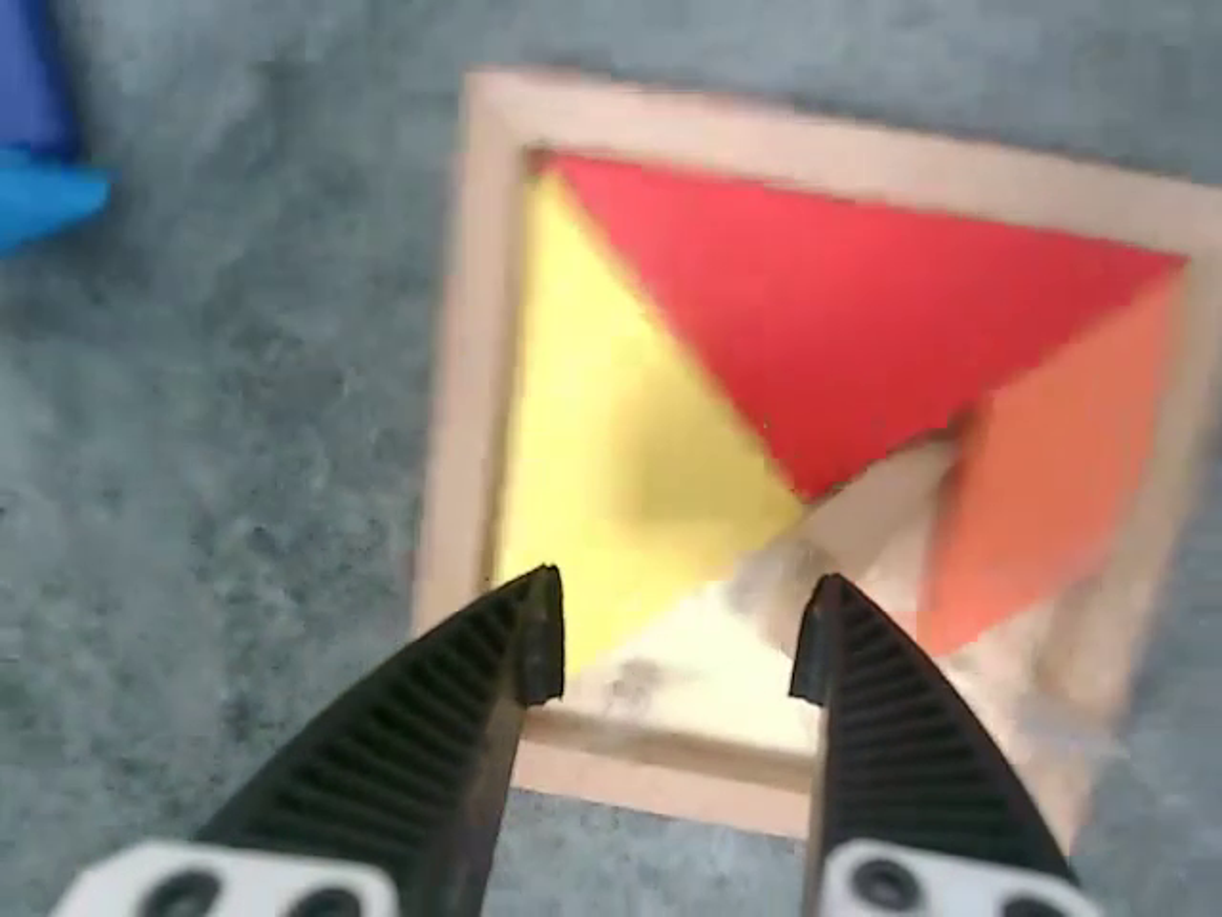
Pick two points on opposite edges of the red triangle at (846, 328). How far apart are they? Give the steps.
Actual size: about 4.5 cm
Opposite edges: (820, 491), (867, 205)
Size in pixels = sqrt((867 - 820)^2 + (491 - 205)^2) = 290 px
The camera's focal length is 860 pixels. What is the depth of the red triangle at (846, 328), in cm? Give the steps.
Distance from the camera = focal length * actual size / size in pixels = 860 * 4.5 / 290 = 13.3 cm
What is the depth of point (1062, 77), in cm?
13.4
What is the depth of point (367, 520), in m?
0.15
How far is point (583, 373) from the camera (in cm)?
13.7
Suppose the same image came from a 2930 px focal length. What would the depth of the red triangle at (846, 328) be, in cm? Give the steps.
Distance from the camera = focal length * actual size / size in pixels = 2930 * 4.5 / 290 = 45.5 cm
